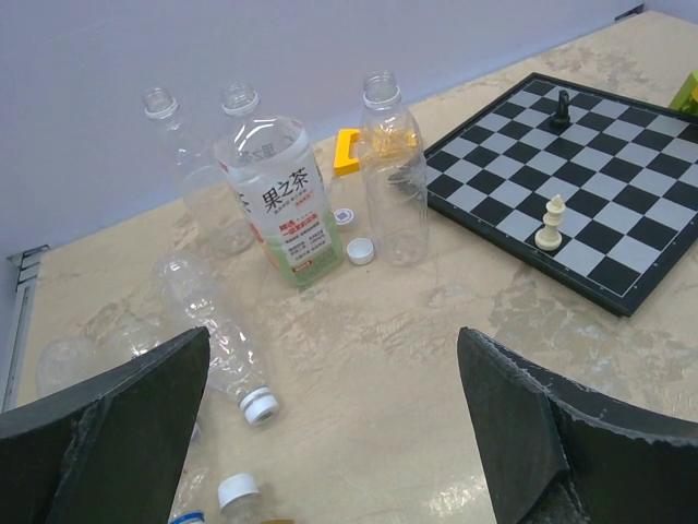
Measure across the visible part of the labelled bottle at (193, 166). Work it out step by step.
Actual size ≈ 21.3 cm
Endpoints: (153, 87), (237, 253)
Size in pixels = √((237 − 153)² + (253 − 87)²) = 186 px
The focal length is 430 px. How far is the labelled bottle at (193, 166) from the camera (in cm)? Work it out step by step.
Distance from the camera = focal length × actual size ÷ size in pixels = 430 × 21.3 ÷ 186 = 49.2 cm
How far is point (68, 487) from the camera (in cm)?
7.4
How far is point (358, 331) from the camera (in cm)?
44.1
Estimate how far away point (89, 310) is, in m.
0.53
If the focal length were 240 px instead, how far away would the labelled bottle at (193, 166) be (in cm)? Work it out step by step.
Distance from the camera = focal length × actual size ÷ size in pixels = 240 × 21.3 ÷ 186 = 27.5 cm
